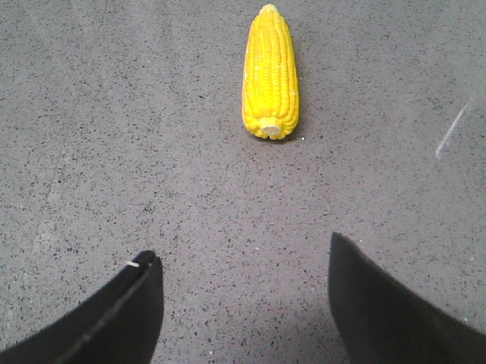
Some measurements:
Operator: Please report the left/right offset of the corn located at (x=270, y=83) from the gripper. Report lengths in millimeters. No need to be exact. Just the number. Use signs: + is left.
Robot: -21
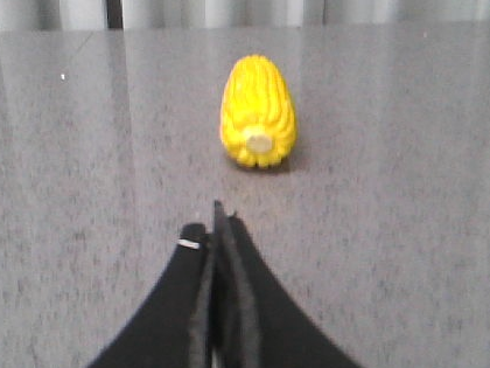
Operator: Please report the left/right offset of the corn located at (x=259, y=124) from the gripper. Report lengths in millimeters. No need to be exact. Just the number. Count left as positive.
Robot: -30
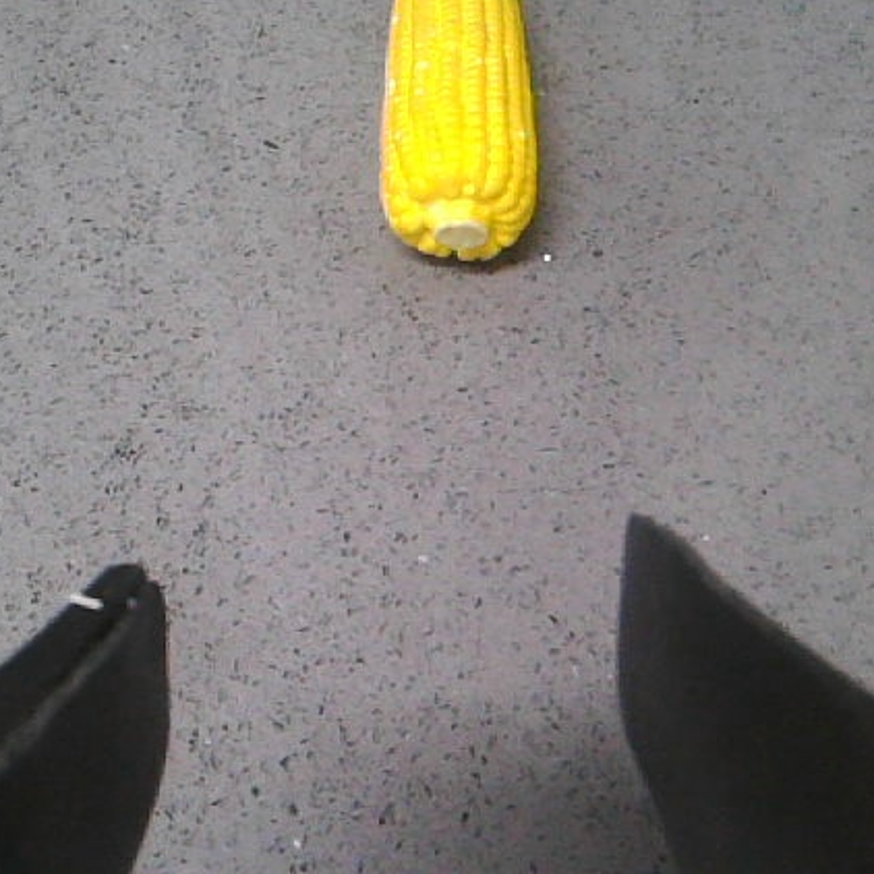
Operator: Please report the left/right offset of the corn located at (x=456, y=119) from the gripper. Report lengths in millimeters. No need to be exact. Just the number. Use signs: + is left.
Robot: -20
